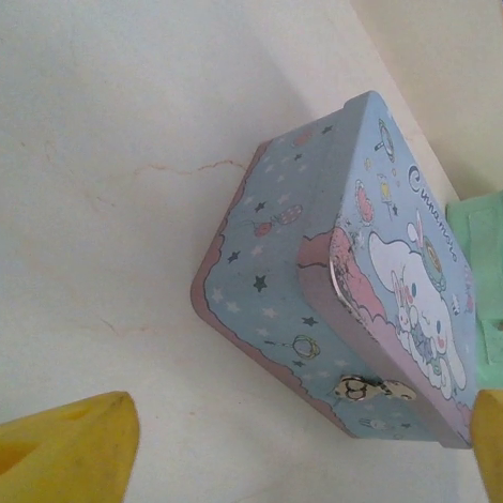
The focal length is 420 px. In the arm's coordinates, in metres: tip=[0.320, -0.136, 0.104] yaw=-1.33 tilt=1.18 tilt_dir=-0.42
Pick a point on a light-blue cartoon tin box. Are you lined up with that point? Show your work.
Light-blue cartoon tin box: at (335, 275)
Spot straight below the gripper: (84, 416)
Offset right in the picture ≈ 0.039 m
Offset up in the picture ≈ 0.046 m
Picture right, in the arm's axes = (cos(yaw), sin(yaw)) = (cos(-1.33), sin(-1.33)) = (0.238, -0.971)
Picture up, in the arm's axes = (-sin(yaw), cos(yaw)) = (0.971, 0.238)
Move = offset right · picture right + offset up · picture up = 0.039 · (0.238, -0.971) + 0.046 · (0.971, 0.238) = (0.054, -0.027) m
New position = tip + move = (0.320, -0.136) + (0.054, -0.027) = (0.374, -0.163) m
Length of the move = √(0.054² + (-0.027)²) = 0.060 m
Lined up (within 0.02 m)? 0.060 ≥ 0.02, so no
